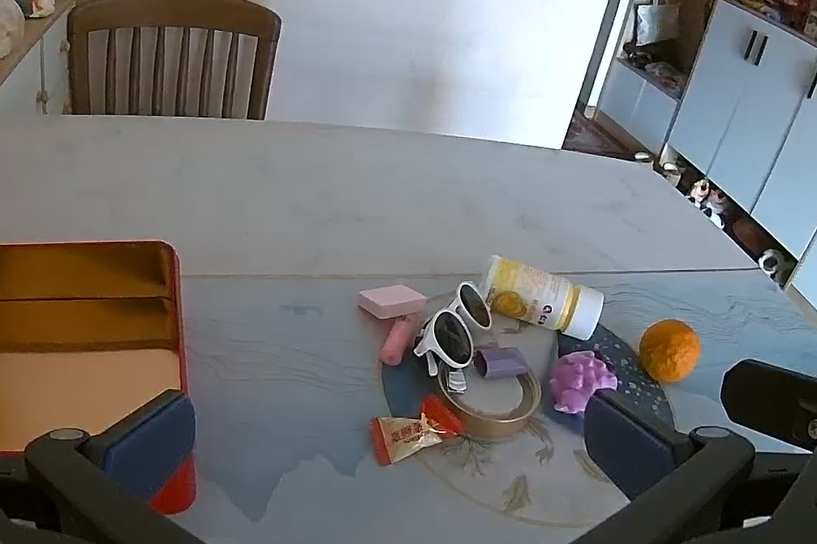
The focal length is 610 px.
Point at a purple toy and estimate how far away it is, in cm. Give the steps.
Location: (579, 374)
Edge pixels: (553, 398), (603, 361)
Span in pixels = sqrt((603 - 553)**2 + (398 - 361)**2) = 62 px
True span ~ 4.5 cm
Distance from the camera = focal length * true span / span in pixels = 610 * 4.5 / 62 = 44.3 cm
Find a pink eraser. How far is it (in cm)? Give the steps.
Location: (394, 300)
Edge pixels: (361, 307), (423, 295)
Span in pixels = sqrt((423 - 361)**2 + (307 - 295)**2) = 63 px
True span ~ 5.1 cm
Distance from the camera = focal length * true span / span in pixels = 610 * 5.1 / 63 = 49.4 cm
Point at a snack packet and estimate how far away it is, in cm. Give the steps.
Location: (398, 436)
Edge pixels: (374, 444), (451, 411)
Span in pixels = sqrt((451 - 374)**2 + (444 - 411)**2) = 84 px
True span ~ 5.5 cm
Distance from the camera = focal length * true span / span in pixels = 610 * 5.5 / 84 = 39.9 cm
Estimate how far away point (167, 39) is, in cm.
118.0
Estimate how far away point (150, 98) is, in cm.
123.5
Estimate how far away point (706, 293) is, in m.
0.623
